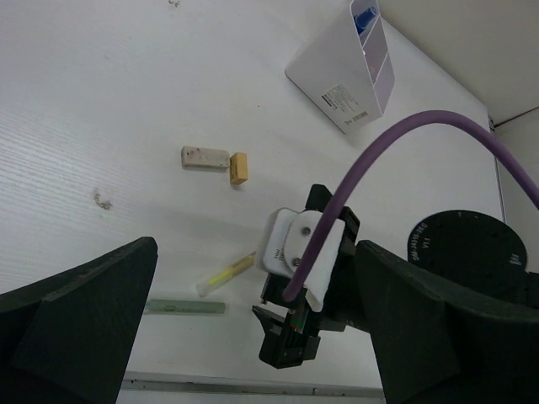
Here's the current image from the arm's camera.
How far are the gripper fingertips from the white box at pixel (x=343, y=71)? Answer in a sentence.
The white box at pixel (x=343, y=71) is located 36.3cm from the end effector's fingertips.
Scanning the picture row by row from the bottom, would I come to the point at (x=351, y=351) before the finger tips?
Yes.
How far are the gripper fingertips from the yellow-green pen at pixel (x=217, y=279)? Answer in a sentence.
The yellow-green pen at pixel (x=217, y=279) is located 21.0cm from the end effector's fingertips.
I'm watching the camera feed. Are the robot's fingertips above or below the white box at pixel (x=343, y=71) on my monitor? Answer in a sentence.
The robot's fingertips appear below the white box at pixel (x=343, y=71) in the image.
